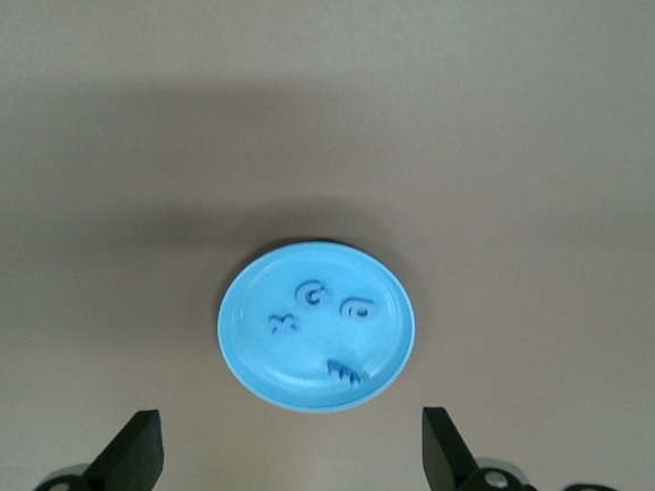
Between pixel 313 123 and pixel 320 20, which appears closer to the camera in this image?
pixel 320 20

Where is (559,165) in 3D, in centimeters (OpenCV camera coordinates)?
(21.4, -7.4, 41.1)

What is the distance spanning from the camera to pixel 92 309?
0.46 meters

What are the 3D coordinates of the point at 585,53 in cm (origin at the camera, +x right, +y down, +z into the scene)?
(21.8, -16.2, 37.7)

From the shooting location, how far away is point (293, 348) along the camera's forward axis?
1.551 feet

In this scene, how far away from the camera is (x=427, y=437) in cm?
14.4

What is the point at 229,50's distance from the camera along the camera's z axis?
0.37 meters

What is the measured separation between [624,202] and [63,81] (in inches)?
20.55

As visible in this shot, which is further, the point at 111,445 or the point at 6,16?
the point at 6,16

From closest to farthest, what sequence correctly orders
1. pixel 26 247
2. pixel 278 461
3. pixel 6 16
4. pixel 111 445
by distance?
pixel 111 445 → pixel 6 16 → pixel 26 247 → pixel 278 461

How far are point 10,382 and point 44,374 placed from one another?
0.137 ft

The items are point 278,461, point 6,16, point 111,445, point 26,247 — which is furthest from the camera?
point 278,461

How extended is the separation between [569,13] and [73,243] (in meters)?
0.49

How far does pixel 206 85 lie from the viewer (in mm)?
380

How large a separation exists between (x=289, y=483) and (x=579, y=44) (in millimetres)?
565

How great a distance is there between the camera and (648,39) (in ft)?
1.23

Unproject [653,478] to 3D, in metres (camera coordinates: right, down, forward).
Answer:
(0.412, 0.296, 0.556)

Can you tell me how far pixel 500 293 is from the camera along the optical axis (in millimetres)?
458

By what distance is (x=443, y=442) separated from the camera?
0.12 m

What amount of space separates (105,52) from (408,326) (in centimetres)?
37.1

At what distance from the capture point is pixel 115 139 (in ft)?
1.29

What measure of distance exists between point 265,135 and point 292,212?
75 millimetres

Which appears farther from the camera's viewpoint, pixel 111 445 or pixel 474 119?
pixel 474 119
